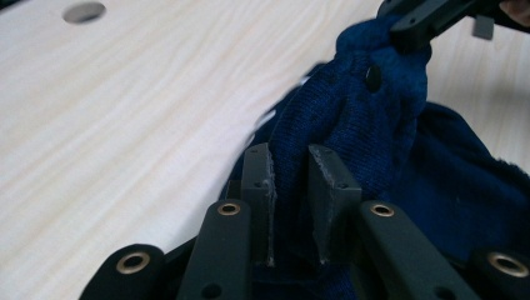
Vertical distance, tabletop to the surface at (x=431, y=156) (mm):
16
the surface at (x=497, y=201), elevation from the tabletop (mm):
18
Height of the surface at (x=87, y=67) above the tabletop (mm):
0
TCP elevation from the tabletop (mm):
93
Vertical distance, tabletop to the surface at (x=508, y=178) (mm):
18
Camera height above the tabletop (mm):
193
